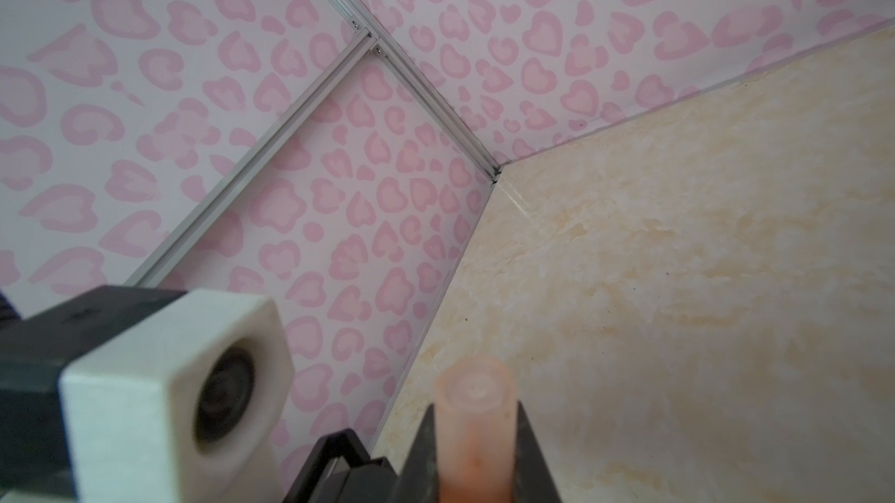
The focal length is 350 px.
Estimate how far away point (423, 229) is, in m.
0.779
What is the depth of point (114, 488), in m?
0.060
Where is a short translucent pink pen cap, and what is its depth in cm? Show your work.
Location: (468, 451)
Edges: (436, 446), (514, 444)
Span in pixels = sqrt((514 - 436)**2 + (446 - 444)**2) = 78 px
Real span ~ 1.6 cm
Depth = focal length * real span / span in pixels = 350 * 1.6 / 78 = 7.2 cm
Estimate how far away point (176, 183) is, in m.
0.521
